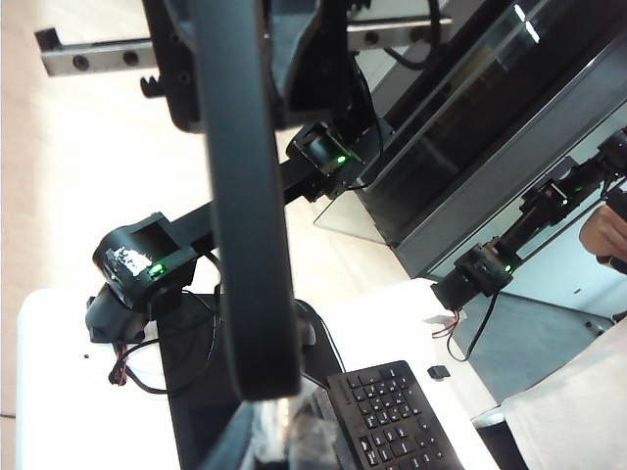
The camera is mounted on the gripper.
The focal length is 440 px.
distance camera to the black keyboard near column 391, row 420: 61 cm
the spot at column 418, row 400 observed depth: 66 cm
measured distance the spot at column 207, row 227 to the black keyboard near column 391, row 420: 37 cm
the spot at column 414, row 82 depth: 313 cm
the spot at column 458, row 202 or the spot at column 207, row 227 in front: the spot at column 207, row 227
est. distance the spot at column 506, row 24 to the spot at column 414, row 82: 65 cm
